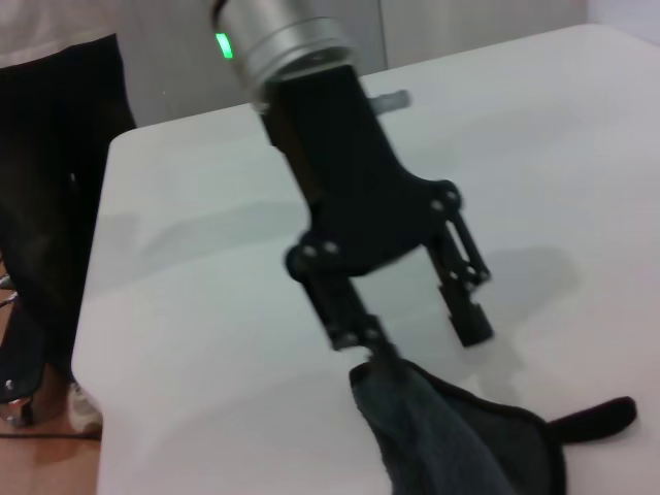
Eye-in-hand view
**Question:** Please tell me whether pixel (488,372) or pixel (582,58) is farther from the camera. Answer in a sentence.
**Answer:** From the camera's viewpoint, the farther of pixel (488,372) and pixel (582,58) is pixel (582,58).

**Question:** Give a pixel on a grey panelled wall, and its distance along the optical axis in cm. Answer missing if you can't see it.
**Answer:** (454,25), 145.6 cm

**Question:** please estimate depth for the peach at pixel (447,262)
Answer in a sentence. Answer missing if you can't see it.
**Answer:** missing

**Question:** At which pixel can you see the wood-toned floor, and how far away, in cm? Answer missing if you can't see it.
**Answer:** (46,458), 133.7 cm

